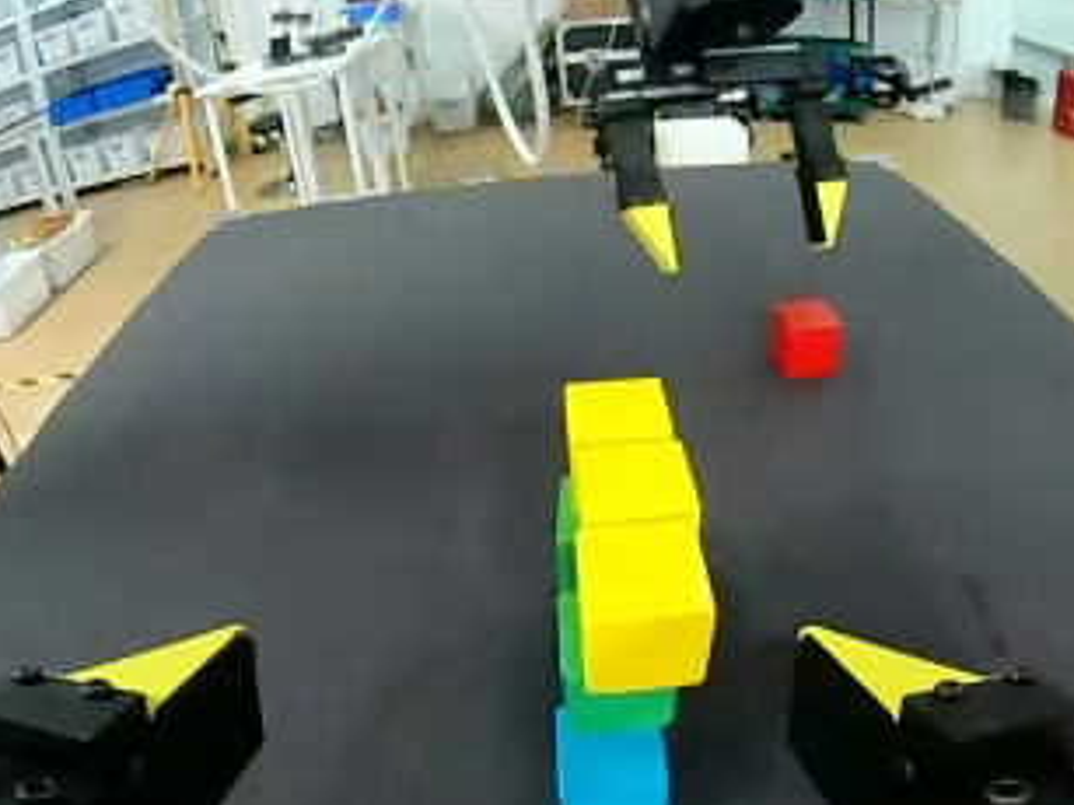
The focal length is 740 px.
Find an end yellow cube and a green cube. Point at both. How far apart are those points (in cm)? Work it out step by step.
End yellow cube: pixel (624, 407), depth ≈ 22.1 cm
Green cube: pixel (603, 712), depth ≈ 18.6 cm
Offset in the image plane ≈ 8.2 cm
Depth offset = 22.1 − 18.6 = 3.5 cm
Distance = √(offset in the image plane² + depth offset²) = √(8.2² + 3.5²) = 8.9 cm
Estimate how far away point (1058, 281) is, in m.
1.981
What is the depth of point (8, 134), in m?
2.655
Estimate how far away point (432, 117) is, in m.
3.920
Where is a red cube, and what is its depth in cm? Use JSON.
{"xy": [802, 327], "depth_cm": 36.8}
